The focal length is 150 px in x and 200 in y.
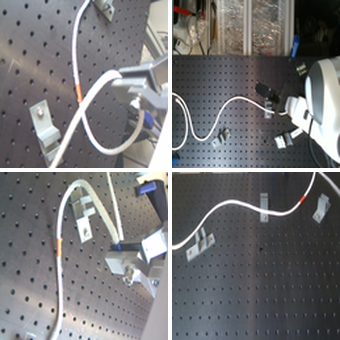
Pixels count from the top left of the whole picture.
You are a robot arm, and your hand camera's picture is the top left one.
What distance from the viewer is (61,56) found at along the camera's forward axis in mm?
236

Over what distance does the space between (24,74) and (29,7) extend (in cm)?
7.7

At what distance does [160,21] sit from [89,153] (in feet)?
4.330

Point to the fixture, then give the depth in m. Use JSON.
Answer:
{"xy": [46, 132], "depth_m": 0.209}

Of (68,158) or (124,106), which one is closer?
(68,158)

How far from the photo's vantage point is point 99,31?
28.1 centimetres

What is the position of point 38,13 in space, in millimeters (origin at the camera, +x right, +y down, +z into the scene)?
(-72, -83, 210)

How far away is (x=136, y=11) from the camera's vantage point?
356mm

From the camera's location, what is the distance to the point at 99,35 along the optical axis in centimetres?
28.1

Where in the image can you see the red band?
(81,96)

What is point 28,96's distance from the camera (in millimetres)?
205

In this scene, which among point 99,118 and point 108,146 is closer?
point 99,118

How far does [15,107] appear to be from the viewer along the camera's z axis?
0.194m

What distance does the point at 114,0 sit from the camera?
1.007 ft

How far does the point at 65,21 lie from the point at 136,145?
3.040 ft

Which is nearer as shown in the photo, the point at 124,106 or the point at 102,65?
the point at 102,65

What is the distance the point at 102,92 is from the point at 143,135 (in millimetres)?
395

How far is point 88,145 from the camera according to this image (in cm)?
27.0

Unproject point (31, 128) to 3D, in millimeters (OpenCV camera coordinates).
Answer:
(-82, 51, 212)
